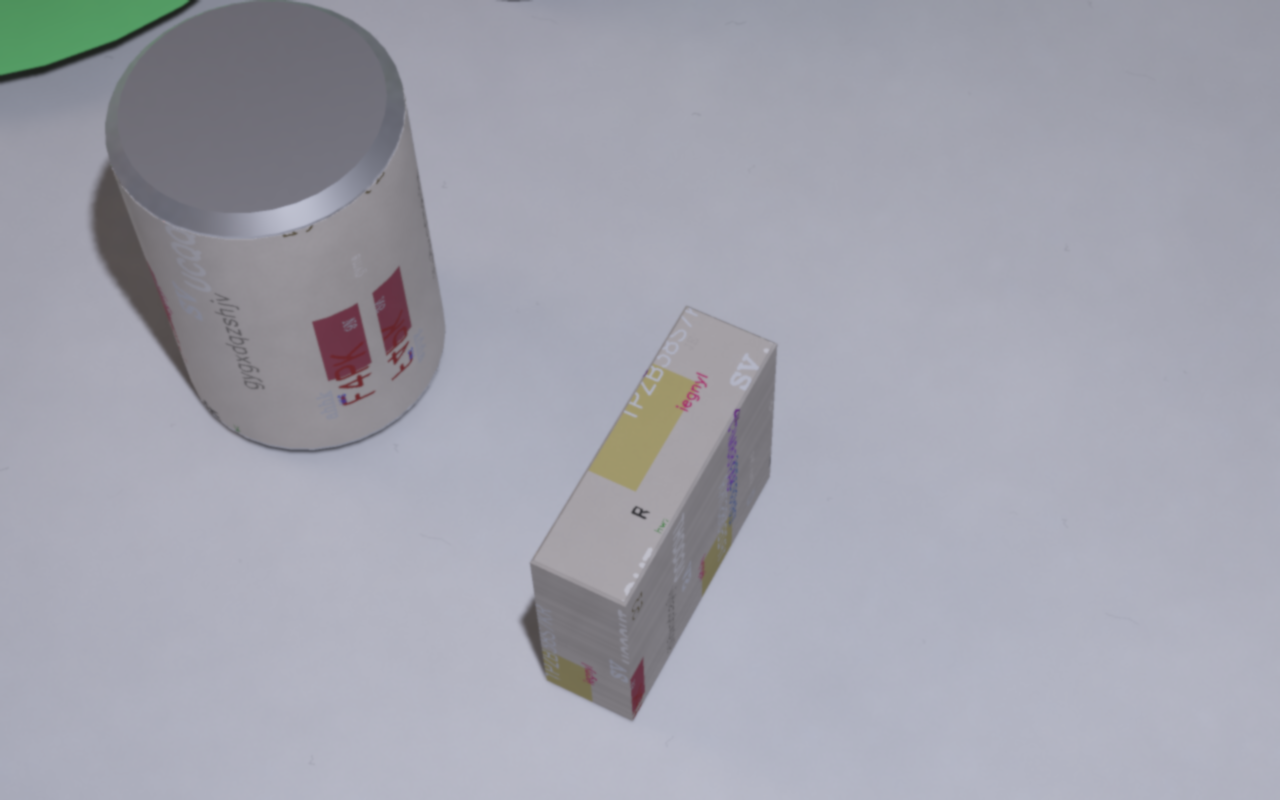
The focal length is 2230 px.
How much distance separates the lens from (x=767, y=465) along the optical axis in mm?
604

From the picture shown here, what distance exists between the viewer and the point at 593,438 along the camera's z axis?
2.038 ft

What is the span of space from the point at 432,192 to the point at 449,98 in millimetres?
36

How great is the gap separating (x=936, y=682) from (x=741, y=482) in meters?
0.073

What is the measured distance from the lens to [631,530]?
0.527 metres

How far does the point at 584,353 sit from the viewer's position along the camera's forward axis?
2.086 ft

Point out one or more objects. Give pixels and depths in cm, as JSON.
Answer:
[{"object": "can", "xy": [282, 219], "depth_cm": 52.9}]

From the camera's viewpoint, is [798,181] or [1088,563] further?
[798,181]

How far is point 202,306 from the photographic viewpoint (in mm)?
562

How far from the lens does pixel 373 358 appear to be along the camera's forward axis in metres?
0.591

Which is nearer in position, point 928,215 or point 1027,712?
point 1027,712

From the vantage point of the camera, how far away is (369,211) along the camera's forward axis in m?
0.544

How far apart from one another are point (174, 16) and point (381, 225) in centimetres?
19.0

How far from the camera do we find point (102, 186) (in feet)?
2.200

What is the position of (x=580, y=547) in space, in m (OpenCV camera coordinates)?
(-0.014, 0.035, 0.525)

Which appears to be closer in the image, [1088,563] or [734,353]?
[734,353]

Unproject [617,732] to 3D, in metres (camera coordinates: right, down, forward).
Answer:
(-0.006, 0.086, 0.576)

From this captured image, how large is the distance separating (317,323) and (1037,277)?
0.701 ft
